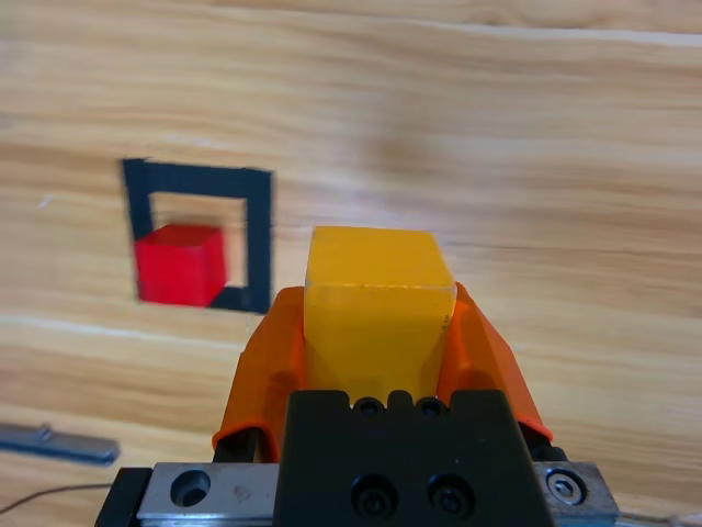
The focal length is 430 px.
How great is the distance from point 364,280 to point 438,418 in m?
0.046

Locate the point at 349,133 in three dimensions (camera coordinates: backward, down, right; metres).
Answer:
(-0.251, -0.081, -0.001)

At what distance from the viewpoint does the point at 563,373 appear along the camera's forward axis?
297mm

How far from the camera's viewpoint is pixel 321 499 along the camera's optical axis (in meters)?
0.064

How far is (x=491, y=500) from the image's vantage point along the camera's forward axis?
64 millimetres

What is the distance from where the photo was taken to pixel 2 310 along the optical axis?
0.331m

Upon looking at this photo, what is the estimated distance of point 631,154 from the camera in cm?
23.8

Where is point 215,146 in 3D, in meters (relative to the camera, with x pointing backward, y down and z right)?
(-0.263, -0.077, -0.083)

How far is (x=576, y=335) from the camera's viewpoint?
0.933 feet

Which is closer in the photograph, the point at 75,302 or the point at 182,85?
the point at 182,85

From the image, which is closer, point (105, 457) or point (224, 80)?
point (224, 80)

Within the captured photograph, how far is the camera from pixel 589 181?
0.246 metres

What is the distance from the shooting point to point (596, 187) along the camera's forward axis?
0.247 m

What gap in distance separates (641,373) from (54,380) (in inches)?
17.70

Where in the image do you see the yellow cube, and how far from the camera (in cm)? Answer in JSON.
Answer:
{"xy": [375, 302], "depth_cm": 11.5}

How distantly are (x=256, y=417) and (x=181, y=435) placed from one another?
316 millimetres

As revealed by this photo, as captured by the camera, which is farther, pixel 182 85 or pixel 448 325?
pixel 182 85

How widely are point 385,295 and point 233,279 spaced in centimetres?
20.4
